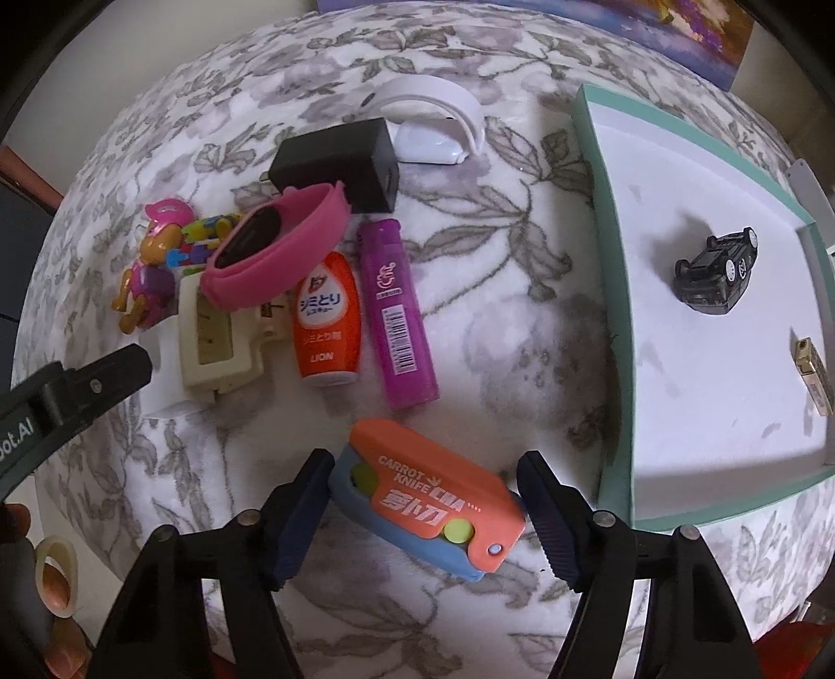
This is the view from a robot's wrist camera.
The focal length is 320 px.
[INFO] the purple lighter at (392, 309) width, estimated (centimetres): 2
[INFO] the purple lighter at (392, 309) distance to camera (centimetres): 12
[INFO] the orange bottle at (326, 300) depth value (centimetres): 12
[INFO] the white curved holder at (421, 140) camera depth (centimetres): 13
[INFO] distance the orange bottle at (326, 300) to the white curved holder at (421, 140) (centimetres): 10
